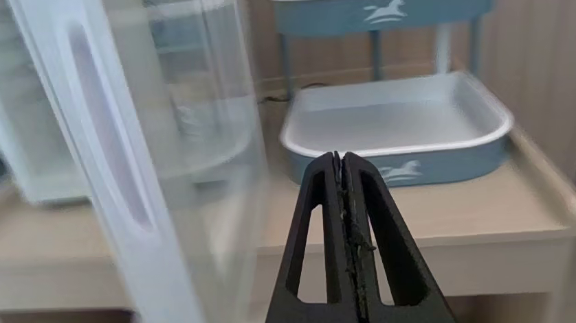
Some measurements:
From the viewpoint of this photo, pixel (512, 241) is 51 centimeters away.
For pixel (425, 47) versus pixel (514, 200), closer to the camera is pixel (514, 200).
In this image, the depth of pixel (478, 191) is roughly 60 centimeters.
